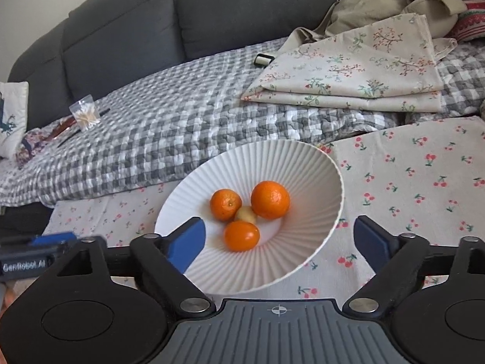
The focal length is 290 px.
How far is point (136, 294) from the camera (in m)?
0.057
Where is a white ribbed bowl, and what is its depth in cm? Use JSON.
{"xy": [306, 171], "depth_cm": 33.0}
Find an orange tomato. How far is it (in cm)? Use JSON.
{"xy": [241, 235], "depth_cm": 28.4}
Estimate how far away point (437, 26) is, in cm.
42.8
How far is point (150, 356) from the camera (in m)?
0.040
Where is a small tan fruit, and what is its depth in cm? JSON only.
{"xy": [246, 215], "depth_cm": 30.9}
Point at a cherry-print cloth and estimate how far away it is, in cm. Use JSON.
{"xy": [443, 181], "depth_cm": 27.6}
